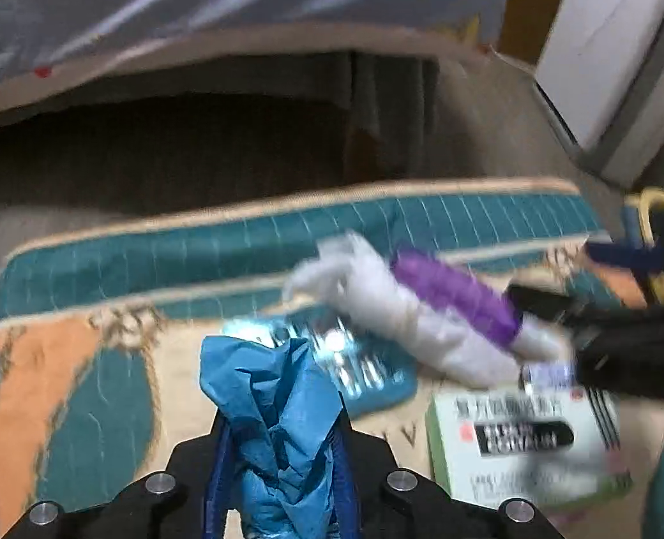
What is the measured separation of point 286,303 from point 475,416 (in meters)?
0.124

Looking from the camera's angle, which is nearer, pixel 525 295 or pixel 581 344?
pixel 581 344

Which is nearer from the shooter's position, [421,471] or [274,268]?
[421,471]

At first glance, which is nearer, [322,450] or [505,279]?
[322,450]

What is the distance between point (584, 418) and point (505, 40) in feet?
4.624

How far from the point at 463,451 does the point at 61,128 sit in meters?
0.883

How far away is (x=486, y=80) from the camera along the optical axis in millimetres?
1004

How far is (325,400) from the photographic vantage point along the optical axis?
0.098 m

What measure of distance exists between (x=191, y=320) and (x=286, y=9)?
0.336m

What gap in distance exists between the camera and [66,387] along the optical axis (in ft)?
0.583

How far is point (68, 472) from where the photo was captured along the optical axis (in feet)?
0.499

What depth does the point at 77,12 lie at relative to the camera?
0.344m

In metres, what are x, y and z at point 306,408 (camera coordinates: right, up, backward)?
(-0.006, -0.035, -0.095)

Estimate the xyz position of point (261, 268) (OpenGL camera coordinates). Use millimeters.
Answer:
(-42, 1, -234)

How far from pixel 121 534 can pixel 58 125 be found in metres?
0.890

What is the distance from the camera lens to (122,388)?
18.6 cm

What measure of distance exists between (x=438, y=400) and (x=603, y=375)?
9.9 cm

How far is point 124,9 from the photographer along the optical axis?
350 mm

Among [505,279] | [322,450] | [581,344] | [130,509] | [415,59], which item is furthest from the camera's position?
[415,59]

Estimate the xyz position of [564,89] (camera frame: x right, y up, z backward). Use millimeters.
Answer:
(634, 495, -846)

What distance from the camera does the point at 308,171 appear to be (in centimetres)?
63.6

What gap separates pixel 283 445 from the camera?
9.3cm

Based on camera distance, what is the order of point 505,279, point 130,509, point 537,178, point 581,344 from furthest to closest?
1. point 537,178
2. point 505,279
3. point 581,344
4. point 130,509
